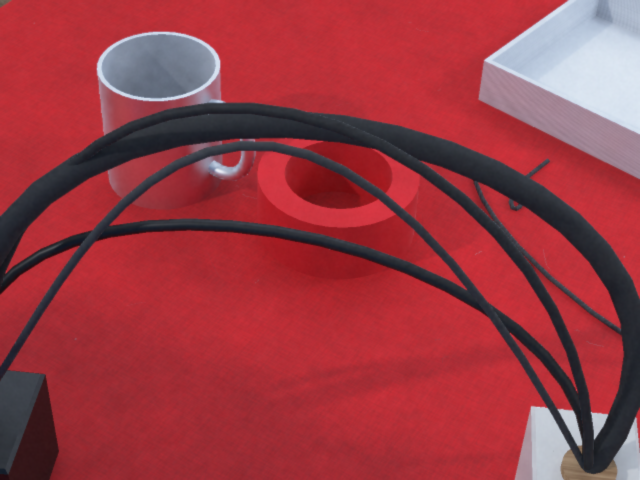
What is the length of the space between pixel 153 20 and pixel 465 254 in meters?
0.389

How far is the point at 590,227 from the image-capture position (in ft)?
1.980

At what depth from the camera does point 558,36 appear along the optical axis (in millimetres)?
1079

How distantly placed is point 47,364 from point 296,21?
0.442 meters

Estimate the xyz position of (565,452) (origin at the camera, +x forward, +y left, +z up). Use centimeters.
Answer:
(65.2, -12.9, -11.2)

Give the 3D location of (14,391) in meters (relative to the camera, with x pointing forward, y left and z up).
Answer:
(0.680, 0.168, -0.083)

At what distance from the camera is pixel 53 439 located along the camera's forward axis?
0.724 m

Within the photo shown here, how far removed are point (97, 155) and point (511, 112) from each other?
0.504 m

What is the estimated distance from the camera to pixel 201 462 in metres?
0.739

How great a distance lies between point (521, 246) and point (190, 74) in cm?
27.5

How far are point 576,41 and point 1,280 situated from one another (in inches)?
24.87

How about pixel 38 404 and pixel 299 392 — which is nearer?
pixel 38 404

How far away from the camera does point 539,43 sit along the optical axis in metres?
1.055

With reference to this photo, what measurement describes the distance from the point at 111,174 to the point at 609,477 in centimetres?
44.5

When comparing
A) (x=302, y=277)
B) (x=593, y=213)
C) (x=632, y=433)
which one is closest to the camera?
(x=632, y=433)

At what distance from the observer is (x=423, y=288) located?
0.855m

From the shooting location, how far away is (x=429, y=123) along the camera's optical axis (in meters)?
0.997

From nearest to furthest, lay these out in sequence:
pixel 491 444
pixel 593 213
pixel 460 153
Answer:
1. pixel 460 153
2. pixel 491 444
3. pixel 593 213

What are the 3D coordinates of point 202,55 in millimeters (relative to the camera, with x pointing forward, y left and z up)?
(903, 86, 134)

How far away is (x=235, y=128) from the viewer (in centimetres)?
57.4

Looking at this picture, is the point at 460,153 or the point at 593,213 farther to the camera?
the point at 593,213

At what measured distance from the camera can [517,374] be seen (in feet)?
2.621
